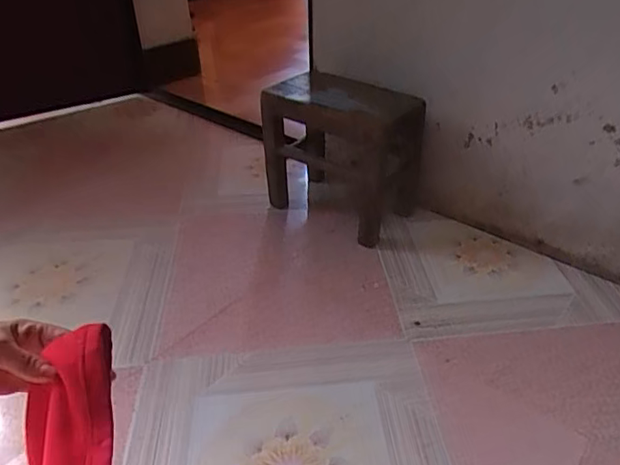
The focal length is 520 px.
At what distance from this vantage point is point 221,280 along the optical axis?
1056 millimetres

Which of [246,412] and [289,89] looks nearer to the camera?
[246,412]

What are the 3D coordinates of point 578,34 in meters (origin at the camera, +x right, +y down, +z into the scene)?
(0.445, -0.329, 0.836)

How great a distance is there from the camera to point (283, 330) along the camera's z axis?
911 millimetres

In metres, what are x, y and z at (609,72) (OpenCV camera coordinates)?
(0.506, -0.270, 0.846)

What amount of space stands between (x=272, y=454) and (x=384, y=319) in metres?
0.315

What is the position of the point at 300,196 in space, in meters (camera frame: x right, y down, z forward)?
(-0.023, -0.089, 1.307)

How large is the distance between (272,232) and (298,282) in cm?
20.3

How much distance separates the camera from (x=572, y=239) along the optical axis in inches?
40.61

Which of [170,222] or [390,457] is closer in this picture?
[390,457]

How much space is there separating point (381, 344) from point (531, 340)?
0.854 feet

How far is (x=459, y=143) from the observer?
3.582 feet

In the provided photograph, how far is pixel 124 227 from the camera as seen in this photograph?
45.77 inches

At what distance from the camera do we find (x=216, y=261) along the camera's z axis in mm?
1118

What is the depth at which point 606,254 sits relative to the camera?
0.998 metres

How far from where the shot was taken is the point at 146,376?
0.844 metres

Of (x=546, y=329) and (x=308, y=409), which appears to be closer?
(x=308, y=409)

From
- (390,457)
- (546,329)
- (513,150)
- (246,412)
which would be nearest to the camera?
(390,457)

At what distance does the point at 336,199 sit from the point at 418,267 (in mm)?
374

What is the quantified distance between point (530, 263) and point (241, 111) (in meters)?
1.033

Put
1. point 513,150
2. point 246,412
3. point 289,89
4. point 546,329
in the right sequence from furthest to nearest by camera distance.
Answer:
point 289,89 > point 513,150 > point 546,329 > point 246,412

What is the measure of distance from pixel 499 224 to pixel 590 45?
407 millimetres

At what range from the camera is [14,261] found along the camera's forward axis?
3.587 ft
